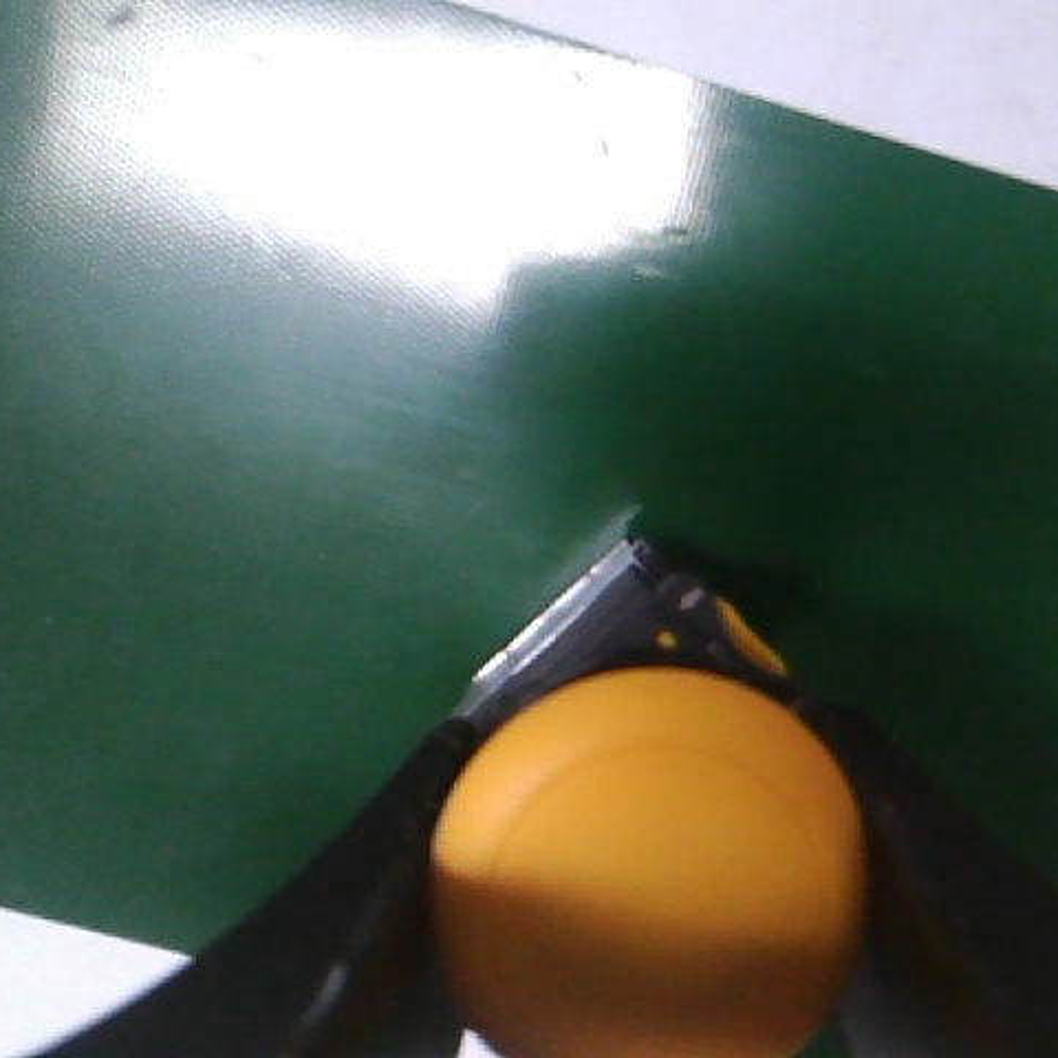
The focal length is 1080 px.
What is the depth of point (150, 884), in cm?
16.8
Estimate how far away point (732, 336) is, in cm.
15.6
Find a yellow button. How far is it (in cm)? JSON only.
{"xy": [649, 880], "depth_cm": 8.6}
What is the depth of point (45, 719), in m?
0.164
